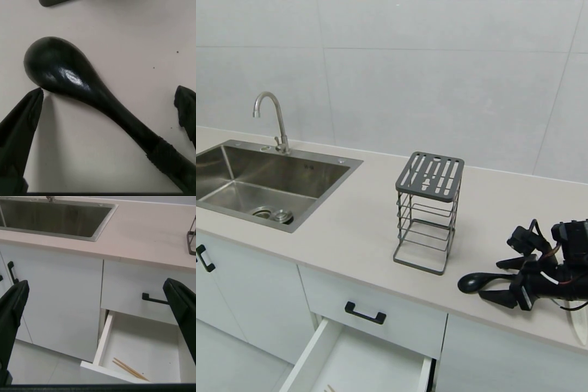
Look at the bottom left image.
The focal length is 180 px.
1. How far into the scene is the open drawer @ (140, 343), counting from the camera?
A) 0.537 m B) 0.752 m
B) 0.752 m
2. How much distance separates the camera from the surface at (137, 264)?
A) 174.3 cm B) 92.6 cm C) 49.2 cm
C) 49.2 cm
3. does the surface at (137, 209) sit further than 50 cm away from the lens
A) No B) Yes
B) Yes
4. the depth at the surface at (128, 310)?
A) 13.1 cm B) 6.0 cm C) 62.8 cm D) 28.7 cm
C) 62.8 cm
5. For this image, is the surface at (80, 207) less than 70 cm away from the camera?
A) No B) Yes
A) No
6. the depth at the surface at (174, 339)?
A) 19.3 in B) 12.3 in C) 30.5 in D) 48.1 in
C) 30.5 in
